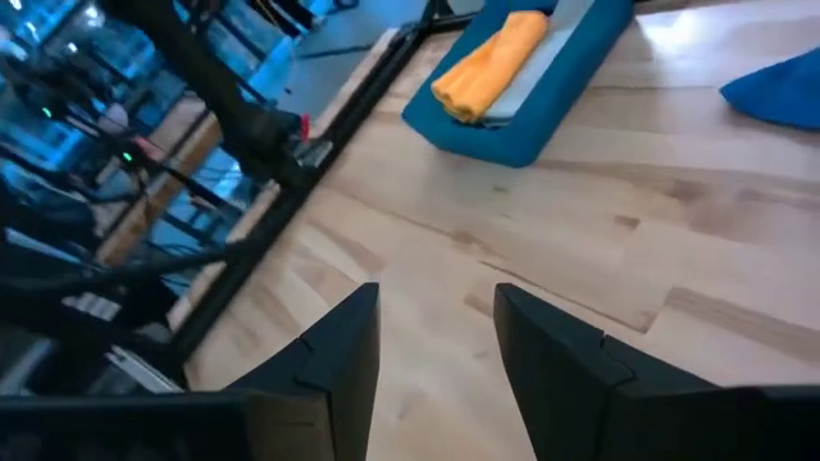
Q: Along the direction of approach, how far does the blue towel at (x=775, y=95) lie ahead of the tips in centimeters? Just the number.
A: 24.0
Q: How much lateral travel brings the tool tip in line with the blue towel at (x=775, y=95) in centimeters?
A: right by 27.3
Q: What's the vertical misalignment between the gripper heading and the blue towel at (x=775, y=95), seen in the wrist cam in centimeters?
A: up by 4.0
